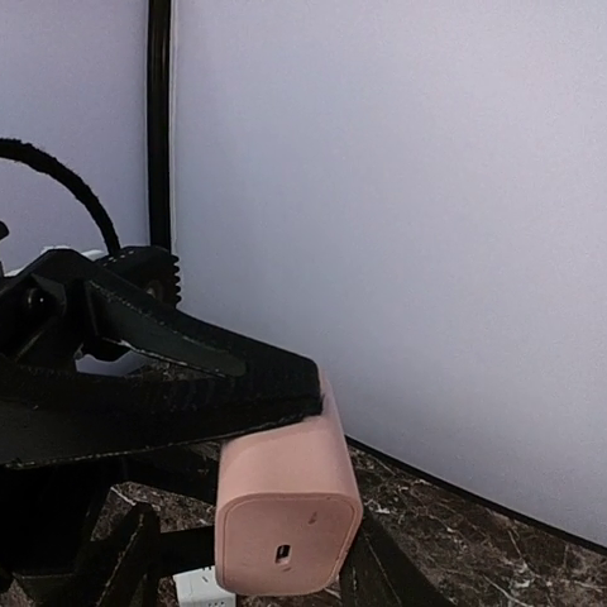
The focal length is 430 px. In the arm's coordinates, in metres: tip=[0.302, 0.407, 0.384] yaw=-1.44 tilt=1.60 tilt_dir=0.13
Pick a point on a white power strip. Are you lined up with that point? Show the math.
White power strip: at (199, 588)
Where the gripper would land if it went straight down: (251, 524)
Offset right in the image ≈ -0.041 m
Offset up in the image ≈ 0.153 m (as if seen from straight overhead; perspective puts the point's pixel below the landing spot)
Image right, in the arm's axes = (cos(yaw), sin(yaw)) = (cos(-1.44), sin(-1.44)) = (0.130, -0.991)
Image up, in the arm's axes = (-sin(yaw), cos(yaw)) = (0.991, 0.130)
Move = offset right × image right + offset up × image up = -0.041 × (0.130, -0.991) + 0.153 × (0.991, 0.130) = (0.146, 0.061) m
Target = tip + move = (0.302, 0.407) + (0.146, 0.061) = (0.448, 0.468) m
Length of the move = √(0.146² + 0.061²) = 0.158 m
Lined up (within 0.02 m)? 0.158 ≥ 0.02, so no
